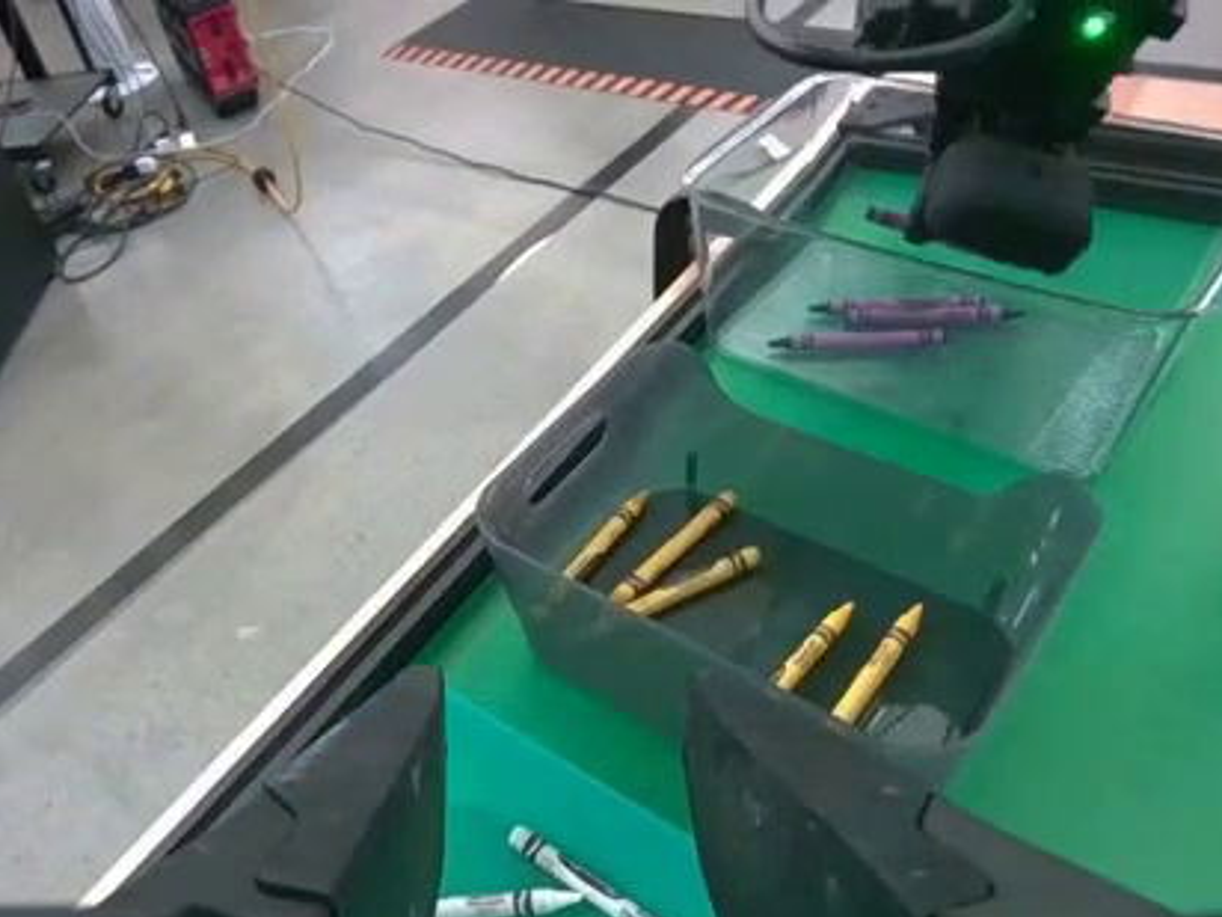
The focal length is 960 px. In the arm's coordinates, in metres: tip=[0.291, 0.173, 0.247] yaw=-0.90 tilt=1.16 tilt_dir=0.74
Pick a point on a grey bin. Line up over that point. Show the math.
Grey bin: at (799, 606)
Going straight down, the gripper lands: below the image
Gap right in the image ≈ 0.089 m
Gap up in the image ≈ 0.214 m
Image right, in the arm's axes = (cos(yaw), sin(yaw)) = (cos(-0.90), sin(-0.90)) = (0.622, -0.783)
Image up, in the arm's axes = (-sin(yaw), cos(yaw)) = (0.783, 0.622)
Move = gap right × image right + gap up × image up = 0.089 × (0.622, -0.783) + 0.214 × (0.783, 0.622) = (0.223, 0.063) m
New position = tip + move = (0.291, 0.173) + (0.223, 0.063) = (0.514, 0.236) m
Length of the move = √(0.223² + 0.063²) = 0.232 m
Lined up already (within 0.02 m)? 0.232 ≥ 0.02, so no
